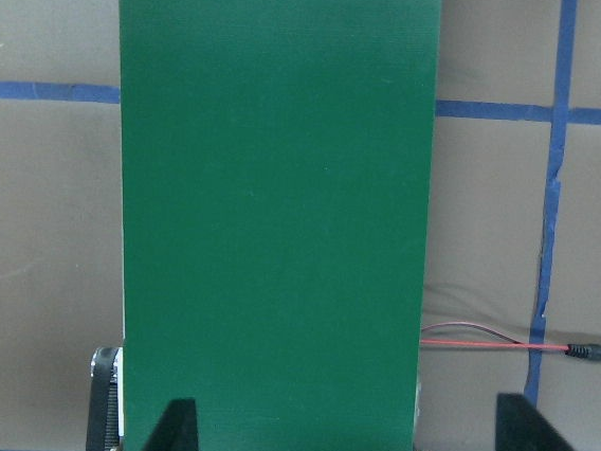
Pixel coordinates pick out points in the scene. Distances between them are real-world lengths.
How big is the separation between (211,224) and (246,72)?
7.4 cm

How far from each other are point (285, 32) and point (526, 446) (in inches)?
7.54

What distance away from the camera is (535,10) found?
299 mm

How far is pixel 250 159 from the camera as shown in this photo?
0.236 metres

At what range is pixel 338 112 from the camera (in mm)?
234

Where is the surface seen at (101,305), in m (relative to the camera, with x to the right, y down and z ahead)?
(-0.128, 0.051, 0.316)

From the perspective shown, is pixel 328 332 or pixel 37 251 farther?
pixel 37 251

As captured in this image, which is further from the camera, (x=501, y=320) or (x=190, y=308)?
(x=501, y=320)

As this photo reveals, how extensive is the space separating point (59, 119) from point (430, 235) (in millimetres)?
241

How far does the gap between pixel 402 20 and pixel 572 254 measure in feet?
0.638

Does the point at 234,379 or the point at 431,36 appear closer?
the point at 431,36

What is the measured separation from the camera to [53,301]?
31.5 centimetres

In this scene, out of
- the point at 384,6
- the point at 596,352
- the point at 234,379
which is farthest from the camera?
the point at 596,352

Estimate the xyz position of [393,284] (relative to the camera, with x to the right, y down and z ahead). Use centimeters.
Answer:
(4.6, 2.9, 24.3)

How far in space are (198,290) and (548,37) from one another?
257 millimetres

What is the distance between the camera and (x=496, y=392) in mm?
328

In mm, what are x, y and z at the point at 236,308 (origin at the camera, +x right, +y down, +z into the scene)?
(-32, 41, 245)

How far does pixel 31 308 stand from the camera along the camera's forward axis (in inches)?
12.42

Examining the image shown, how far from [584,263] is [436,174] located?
0.115 metres

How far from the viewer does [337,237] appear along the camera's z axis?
0.241 meters

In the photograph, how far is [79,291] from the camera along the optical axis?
0.315 meters

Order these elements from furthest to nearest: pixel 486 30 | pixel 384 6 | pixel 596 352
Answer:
1. pixel 596 352
2. pixel 486 30
3. pixel 384 6

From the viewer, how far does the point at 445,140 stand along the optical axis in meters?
0.307
